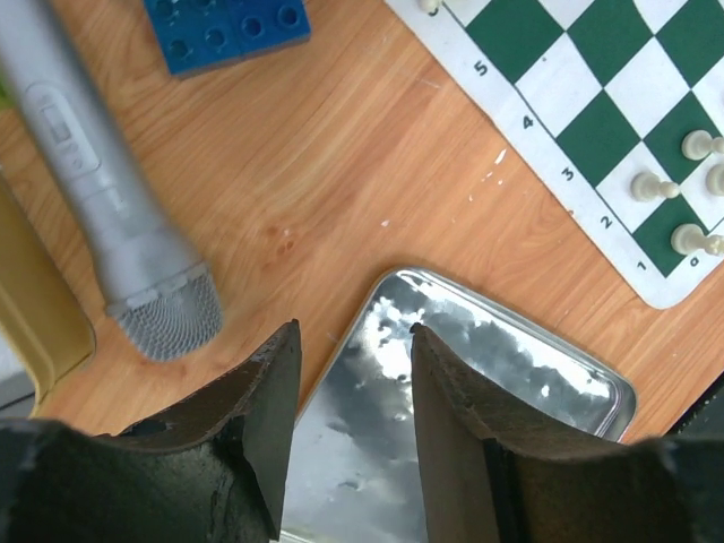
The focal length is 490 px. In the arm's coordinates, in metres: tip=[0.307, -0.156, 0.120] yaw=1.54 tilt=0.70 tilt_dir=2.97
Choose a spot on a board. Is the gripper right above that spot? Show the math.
Board: pixel (596, 78)
Where the gripper would land: (331, 266)
Error right in the image ≈ 0.138 m
Error up in the image ≈ 0.099 m
Image right, in the arm's axes = (cos(yaw), sin(yaw)) = (cos(1.54), sin(1.54)) = (0.031, 1.000)
Image up, in the arm's axes = (-sin(yaw), cos(yaw)) = (-1.000, 0.031)
Move = error right × image right + error up × image up = 0.138 × (0.031, 1.000) + 0.099 × (-1.000, 0.031) = (-0.095, 0.141) m
Goal = tip + move = (0.307, -0.156) + (-0.095, 0.141) = (0.212, -0.015) m
Length of the move = √((-0.095)² + 0.141²) = 0.170 m
Lined up (within 0.02 m)? 0.170 ≥ 0.02, so no
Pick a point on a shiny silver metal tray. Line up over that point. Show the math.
Shiny silver metal tray: pixel (353, 485)
Where the gripper would land: (331, 266)
Error right in the image ≈ 0.013 m
Error up in the image ≈ -0.133 m
Image right, in the arm's axes = (cos(yaw), sin(yaw)) = (cos(1.54), sin(1.54)) = (0.031, 1.000)
Image up, in the arm's axes = (-sin(yaw), cos(yaw)) = (-1.000, 0.031)
Move = error right × image right + error up × image up = 0.013 × (0.031, 1.000) + (-0.133) × (-1.000, 0.031) = (0.133, 0.009) m
Goal = tip + move = (0.307, -0.156) + (0.133, 0.009) = (0.440, -0.147) m
Length of the move = √(0.133² + 0.009²) = 0.133 m
Lined up before moving (within 0.02 m)? 0.133 ≥ 0.02, so no
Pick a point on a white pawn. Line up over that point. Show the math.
White pawn: pixel (689, 240)
Where the gripper would land: (331, 266)
Error right in the image ≈ 0.202 m
Error up in the image ≈ 0.014 m
Image right, in the arm's axes = (cos(yaw), sin(yaw)) = (cos(1.54), sin(1.54)) = (0.031, 1.000)
Image up, in the arm's axes = (-sin(yaw), cos(yaw)) = (-1.000, 0.031)
Move = error right × image right + error up × image up = 0.202 × (0.031, 1.000) + 0.014 × (-1.000, 0.031) = (-0.008, 0.202) m
Goal = tip + move = (0.307, -0.156) + (-0.008, 0.202) = (0.299, 0.046) m
Length of the move = √((-0.008)² + 0.202²) = 0.202 m
Lined up before moving (within 0.02 m)? 0.202 ≥ 0.02, so no
